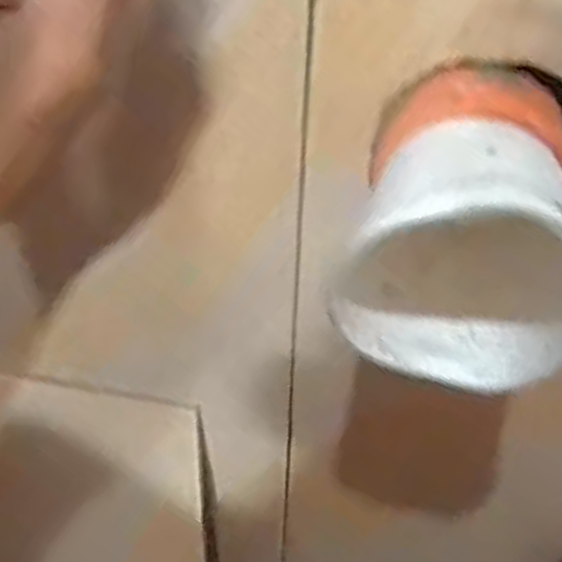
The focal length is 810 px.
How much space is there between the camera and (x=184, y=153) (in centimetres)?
31.6

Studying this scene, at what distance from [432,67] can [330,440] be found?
23.5cm

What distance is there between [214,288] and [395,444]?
13.7 cm

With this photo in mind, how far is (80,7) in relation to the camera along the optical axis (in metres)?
0.207

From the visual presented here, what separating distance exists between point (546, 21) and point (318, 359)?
19.5 centimetres

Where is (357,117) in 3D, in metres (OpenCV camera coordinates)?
(0.027, -0.057, 0.284)

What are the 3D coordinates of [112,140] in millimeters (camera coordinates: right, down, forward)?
(-68, -56, 323)

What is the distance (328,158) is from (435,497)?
210 mm

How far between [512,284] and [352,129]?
7.9cm

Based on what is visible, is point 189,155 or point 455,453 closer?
point 189,155

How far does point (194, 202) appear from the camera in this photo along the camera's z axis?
331 millimetres

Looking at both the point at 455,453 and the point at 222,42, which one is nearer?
the point at 222,42

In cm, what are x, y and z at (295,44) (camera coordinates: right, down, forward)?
(0.5, -8.0, 27.2)

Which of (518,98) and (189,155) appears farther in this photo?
(189,155)

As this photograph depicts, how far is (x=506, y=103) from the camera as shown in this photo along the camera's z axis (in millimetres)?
250

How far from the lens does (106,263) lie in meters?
0.376

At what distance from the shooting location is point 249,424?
442mm

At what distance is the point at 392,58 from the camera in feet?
0.871

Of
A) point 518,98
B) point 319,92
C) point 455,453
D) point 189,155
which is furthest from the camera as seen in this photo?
point 455,453

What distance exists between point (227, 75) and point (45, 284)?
0.171m

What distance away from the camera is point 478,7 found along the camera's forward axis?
24.4 cm

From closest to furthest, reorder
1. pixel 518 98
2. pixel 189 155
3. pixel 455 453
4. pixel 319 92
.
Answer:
1. pixel 518 98
2. pixel 319 92
3. pixel 189 155
4. pixel 455 453

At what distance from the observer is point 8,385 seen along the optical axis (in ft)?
1.544
